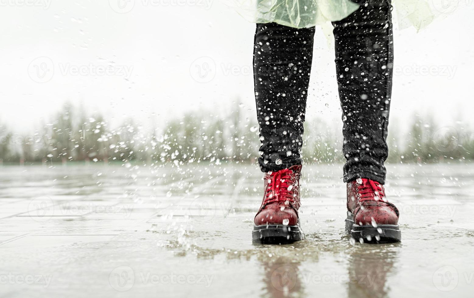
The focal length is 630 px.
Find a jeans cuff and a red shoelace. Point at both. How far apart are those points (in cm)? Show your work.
Jeans cuff: at (276, 166), depth ~ 143.9 cm
Red shoelace: at (282, 188), depth ~ 142.3 cm
Difference in the image plane ~ 5.0 cm
Depth difference = 143.9 - 142.3 = 1.6 cm
Distance = sqrt(difference in the image plane**2 + depth difference**2) = sqrt(5.0**2 + 1.6**2) = 5.2 cm
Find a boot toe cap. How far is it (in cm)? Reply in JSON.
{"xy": [276, 217], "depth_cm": 134.6}
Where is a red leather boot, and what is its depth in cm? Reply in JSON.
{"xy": [279, 208], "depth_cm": 137.5}
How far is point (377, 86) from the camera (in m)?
1.448
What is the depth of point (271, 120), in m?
1.458
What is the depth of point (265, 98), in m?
1.469
